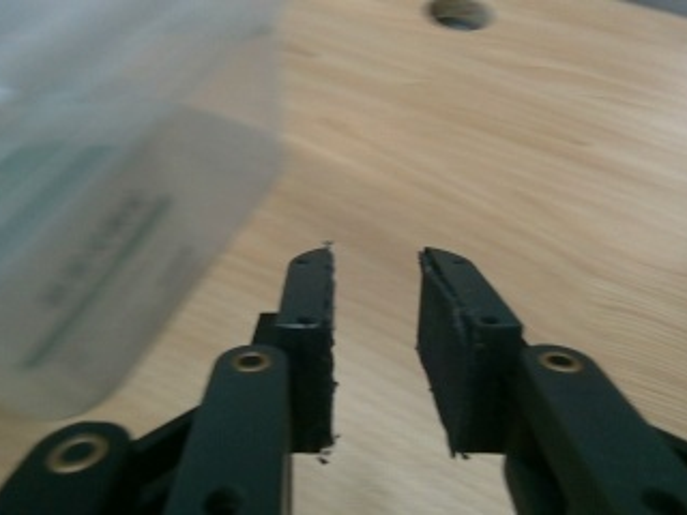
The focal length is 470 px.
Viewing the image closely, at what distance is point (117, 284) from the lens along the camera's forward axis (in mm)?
154

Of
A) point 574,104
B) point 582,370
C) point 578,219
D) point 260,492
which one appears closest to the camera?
point 260,492

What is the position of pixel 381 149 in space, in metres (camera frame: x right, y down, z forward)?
(0.021, -0.060, 0.261)

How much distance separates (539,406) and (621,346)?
6.39 inches

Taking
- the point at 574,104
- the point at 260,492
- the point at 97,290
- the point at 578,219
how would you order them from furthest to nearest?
the point at 574,104 > the point at 578,219 > the point at 97,290 > the point at 260,492

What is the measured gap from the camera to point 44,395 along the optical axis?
15.3 cm

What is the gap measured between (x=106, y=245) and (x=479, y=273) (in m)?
0.111

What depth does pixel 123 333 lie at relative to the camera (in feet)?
0.554

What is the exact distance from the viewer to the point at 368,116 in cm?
27.5

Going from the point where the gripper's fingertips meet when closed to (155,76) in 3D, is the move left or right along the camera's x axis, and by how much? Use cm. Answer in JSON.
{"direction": "left", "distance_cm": 6.0}

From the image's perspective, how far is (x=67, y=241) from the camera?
125 millimetres

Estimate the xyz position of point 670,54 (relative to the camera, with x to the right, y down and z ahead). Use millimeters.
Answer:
(228, -142, 326)

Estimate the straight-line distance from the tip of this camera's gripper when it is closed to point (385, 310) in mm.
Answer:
93

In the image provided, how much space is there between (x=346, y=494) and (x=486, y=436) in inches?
3.94

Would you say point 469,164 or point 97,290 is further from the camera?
point 469,164

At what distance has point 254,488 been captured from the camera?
4.9cm

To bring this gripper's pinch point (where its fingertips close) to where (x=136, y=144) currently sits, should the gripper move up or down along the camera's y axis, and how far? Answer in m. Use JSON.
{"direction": "up", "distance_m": 0.039}

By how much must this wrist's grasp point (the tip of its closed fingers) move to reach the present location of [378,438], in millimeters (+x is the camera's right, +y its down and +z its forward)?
(6, 61, 60)

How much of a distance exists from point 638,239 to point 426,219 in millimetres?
105

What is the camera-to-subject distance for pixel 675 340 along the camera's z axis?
200 mm

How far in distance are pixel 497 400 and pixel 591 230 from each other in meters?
0.189

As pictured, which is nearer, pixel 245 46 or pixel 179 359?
pixel 245 46

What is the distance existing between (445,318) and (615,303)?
0.161m

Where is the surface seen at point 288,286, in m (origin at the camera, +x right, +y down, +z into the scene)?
(-0.010, 0.005, 0.088)

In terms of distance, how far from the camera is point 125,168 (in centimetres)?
13.3

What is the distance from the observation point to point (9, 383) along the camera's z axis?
141 mm
